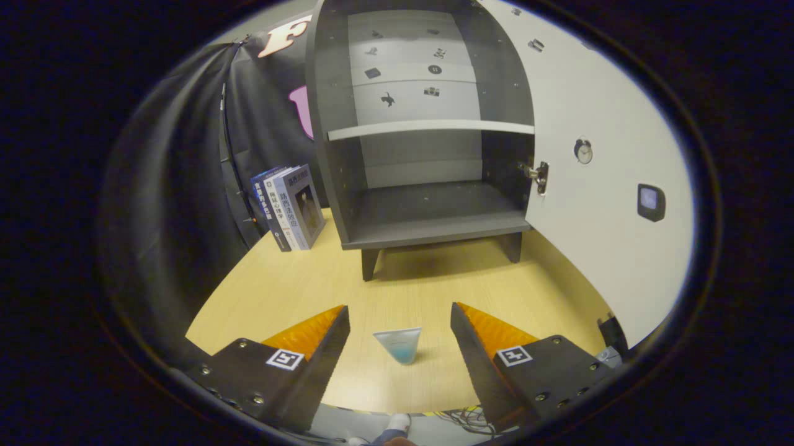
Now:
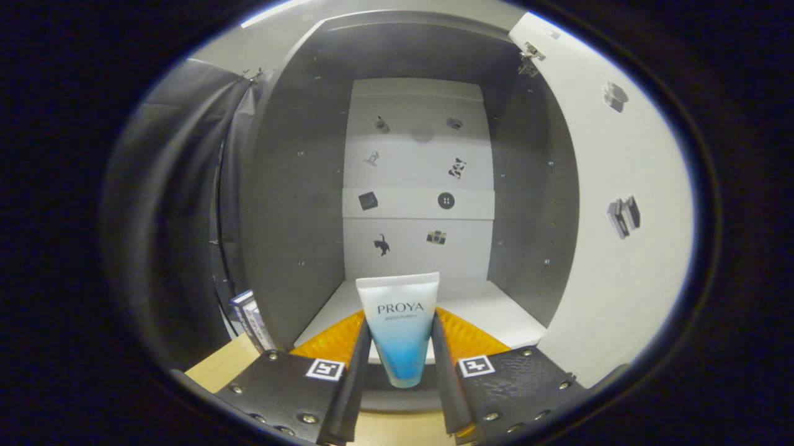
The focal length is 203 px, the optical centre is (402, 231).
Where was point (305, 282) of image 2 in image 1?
[336, 102]
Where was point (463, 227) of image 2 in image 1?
[452, 85]
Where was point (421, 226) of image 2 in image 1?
[418, 84]
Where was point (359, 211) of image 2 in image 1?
[366, 80]
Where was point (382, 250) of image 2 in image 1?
[388, 103]
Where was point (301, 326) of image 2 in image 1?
[333, 127]
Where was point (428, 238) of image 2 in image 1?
[425, 92]
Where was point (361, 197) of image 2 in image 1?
[366, 72]
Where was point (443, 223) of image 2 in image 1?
[435, 82]
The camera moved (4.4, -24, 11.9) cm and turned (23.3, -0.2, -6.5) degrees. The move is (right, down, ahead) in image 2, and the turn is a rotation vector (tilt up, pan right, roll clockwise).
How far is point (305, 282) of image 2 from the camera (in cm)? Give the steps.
In image 1: (336, 102)
Lens distortion: too large to triangulate
Depth ≈ 26.9 cm
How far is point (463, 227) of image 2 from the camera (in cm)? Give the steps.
In image 1: (452, 85)
Lens distortion: too large to triangulate
Depth ≈ 46.4 cm
